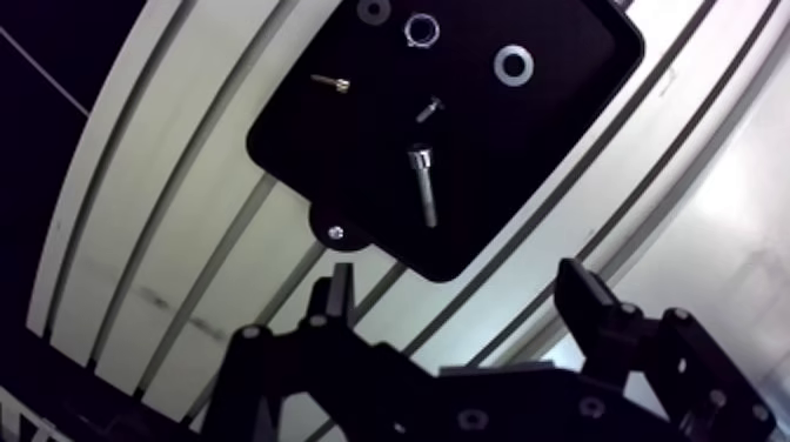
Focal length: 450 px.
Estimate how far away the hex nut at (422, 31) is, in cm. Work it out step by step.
Actual size ≈ 1.9 cm
Opposite edges: (403, 31), (439, 31)
Apparent size = 439 - 403 = 36 px
Depth = focal length × actual size / apparent size = 450 × 1.9 / 36 = 23.8 cm
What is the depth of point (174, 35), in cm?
22.8
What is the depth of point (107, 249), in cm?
27.9
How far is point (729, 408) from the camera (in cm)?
8.0
